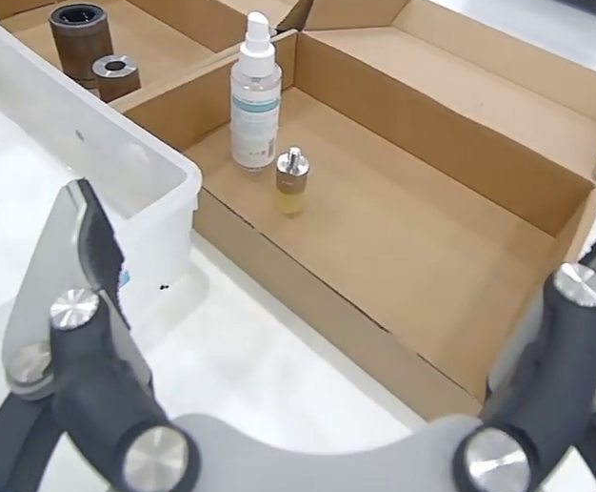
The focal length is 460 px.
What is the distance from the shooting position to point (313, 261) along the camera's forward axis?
358 mm

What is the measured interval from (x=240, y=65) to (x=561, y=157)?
0.285m

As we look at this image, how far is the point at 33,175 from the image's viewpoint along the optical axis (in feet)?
1.293

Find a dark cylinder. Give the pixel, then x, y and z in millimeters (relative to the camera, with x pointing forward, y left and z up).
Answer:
[78,40], at (418, 210, 190)

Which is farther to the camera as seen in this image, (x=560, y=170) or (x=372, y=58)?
(x=372, y=58)

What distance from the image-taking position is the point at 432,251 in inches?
14.74

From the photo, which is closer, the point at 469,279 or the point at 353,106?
the point at 469,279

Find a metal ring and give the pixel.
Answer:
(118,75)

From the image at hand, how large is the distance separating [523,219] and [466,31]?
298mm

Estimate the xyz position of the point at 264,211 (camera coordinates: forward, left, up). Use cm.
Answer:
(38.4, 3.0, 2.8)

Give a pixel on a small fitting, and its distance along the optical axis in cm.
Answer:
(289, 186), 36.0 cm

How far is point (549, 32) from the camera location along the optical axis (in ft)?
7.004

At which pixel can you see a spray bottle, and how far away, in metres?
[254, 100], 0.349 metres

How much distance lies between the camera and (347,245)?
0.370 m

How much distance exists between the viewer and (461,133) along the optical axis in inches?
15.58

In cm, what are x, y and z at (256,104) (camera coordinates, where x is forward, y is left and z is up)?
(35.2, 3.6, 11.0)

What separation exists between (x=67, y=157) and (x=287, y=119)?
198 millimetres

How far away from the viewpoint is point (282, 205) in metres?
0.379

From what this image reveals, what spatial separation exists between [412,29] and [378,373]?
1.558 ft

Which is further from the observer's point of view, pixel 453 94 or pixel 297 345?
pixel 453 94

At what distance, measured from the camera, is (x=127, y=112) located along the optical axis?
1.152ft
